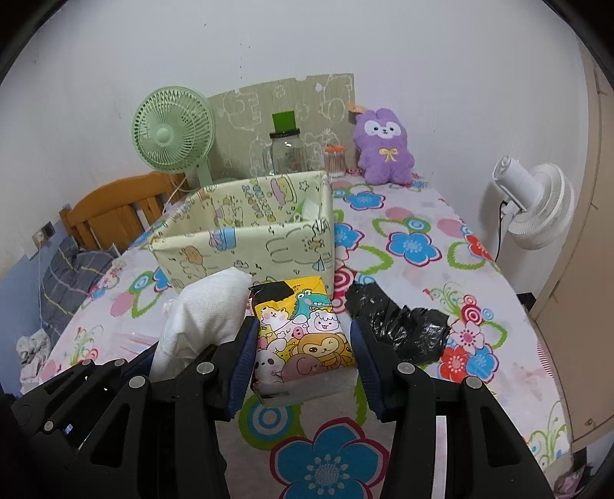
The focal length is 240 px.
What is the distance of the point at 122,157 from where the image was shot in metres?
0.624

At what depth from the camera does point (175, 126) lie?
380 mm

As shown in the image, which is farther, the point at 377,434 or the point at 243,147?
the point at 243,147

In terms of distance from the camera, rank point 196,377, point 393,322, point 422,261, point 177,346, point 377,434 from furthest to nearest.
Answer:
point 422,261
point 393,322
point 377,434
point 177,346
point 196,377

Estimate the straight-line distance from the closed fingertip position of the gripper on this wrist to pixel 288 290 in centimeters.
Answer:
2.6

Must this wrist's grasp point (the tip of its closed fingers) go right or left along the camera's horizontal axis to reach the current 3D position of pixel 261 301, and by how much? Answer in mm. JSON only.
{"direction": "left", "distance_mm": 27}

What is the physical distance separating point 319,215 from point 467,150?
2.174 ft

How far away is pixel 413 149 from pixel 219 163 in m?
0.589

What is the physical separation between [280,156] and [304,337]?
483 millimetres

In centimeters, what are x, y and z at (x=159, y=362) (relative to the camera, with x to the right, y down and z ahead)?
(-7.9, 5.4, 10.2)

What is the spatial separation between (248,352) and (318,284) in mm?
65

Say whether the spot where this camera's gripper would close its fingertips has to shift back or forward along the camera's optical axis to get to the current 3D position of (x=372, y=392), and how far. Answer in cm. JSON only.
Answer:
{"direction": "back", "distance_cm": 5.4}

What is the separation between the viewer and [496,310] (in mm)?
200

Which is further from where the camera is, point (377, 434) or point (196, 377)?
point (377, 434)

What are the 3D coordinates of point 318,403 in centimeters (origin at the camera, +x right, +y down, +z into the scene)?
(1.1, 11.3, 16.7)

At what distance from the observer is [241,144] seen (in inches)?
24.36

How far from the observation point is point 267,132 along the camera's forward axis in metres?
0.593

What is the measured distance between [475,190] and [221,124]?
2.742 ft

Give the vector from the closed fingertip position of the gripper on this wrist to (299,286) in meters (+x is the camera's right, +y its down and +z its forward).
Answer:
(-0.004, -0.022, 0.014)

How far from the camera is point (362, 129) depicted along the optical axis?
0.499 metres

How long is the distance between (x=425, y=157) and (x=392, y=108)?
0.176 m

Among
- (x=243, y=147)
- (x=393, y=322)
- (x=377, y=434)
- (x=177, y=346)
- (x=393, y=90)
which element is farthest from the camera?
(x=243, y=147)

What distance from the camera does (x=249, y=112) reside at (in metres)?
0.558

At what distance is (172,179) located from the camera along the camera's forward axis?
64.6 centimetres

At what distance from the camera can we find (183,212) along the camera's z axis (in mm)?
283

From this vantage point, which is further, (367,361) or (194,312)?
(194,312)

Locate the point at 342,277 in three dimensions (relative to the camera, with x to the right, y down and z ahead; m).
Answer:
(0.044, 0.017, 0.282)
